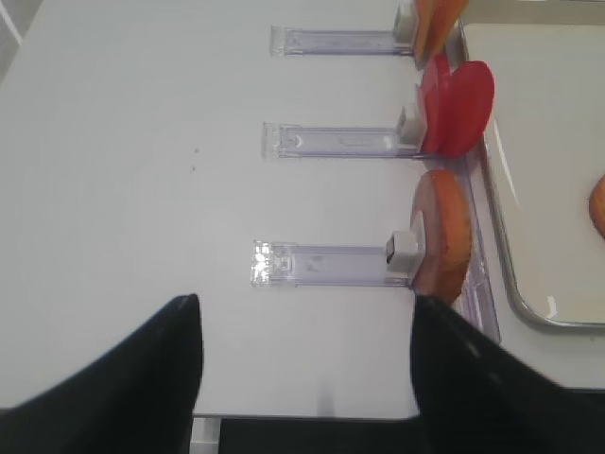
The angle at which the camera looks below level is 62°.
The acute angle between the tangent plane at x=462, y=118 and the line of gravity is 43°.
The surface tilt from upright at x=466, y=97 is 64°.
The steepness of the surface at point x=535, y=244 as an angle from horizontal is 0°.
